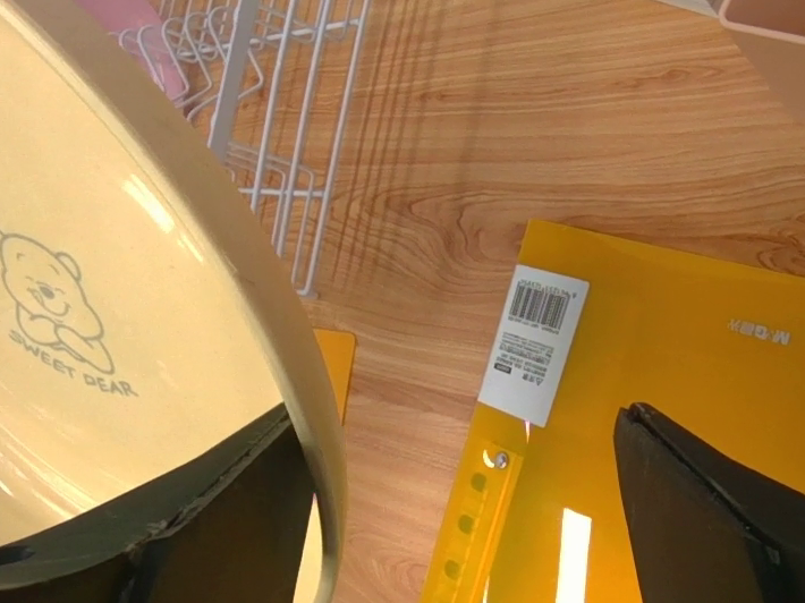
[request] How much more forward travel do the fingers need to be level with the plate at (5, 268)?
[reply] 4.0 centimetres.
[request] How far laterally do the gripper fingers have to travel to be aligned with the plate at (5, 268)?
[reply] 10.9 centimetres left.
